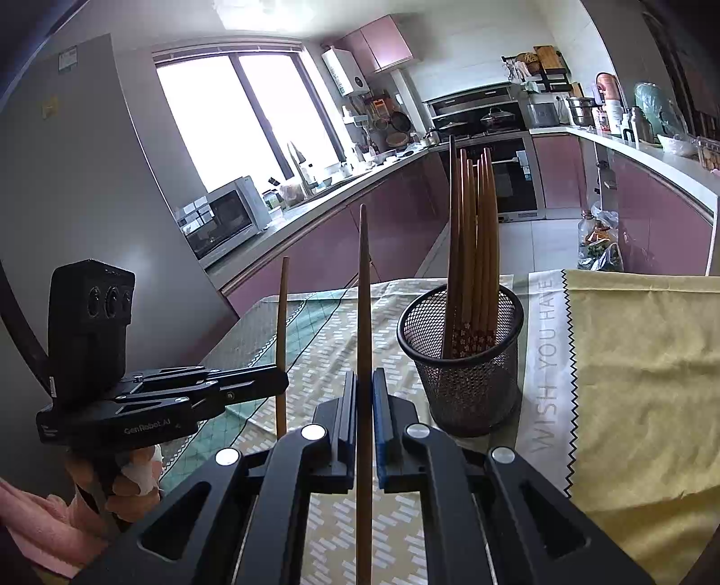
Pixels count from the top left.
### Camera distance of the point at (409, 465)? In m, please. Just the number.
0.07

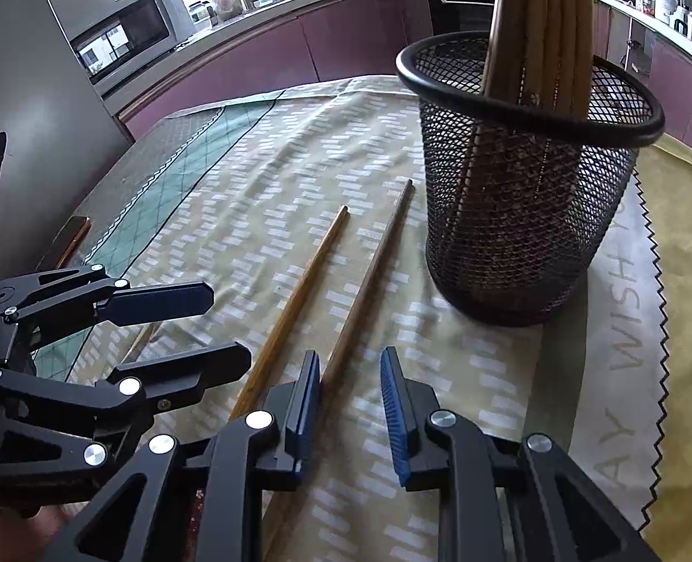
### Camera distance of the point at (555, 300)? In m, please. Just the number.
0.11

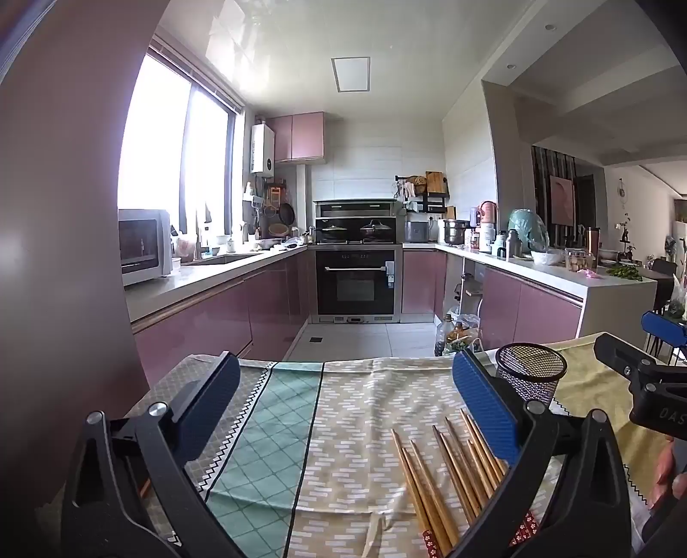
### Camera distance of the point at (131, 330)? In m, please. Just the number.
0.39

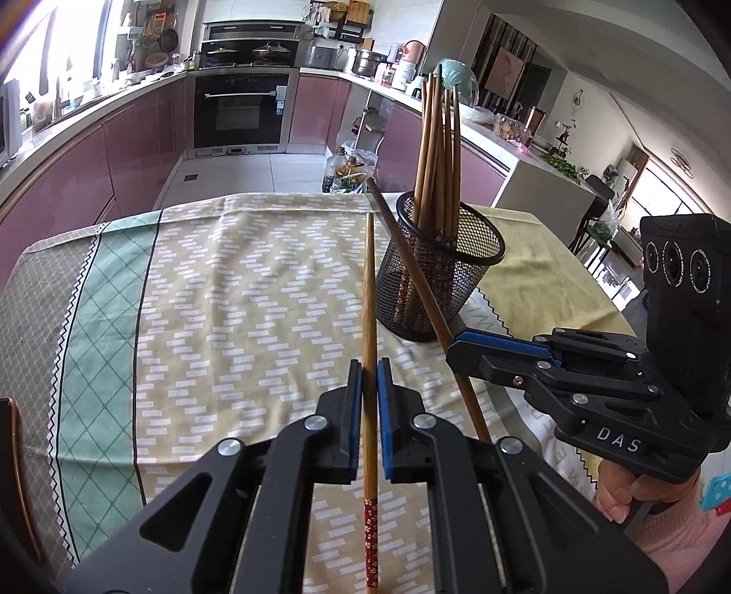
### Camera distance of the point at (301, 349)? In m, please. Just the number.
0.21

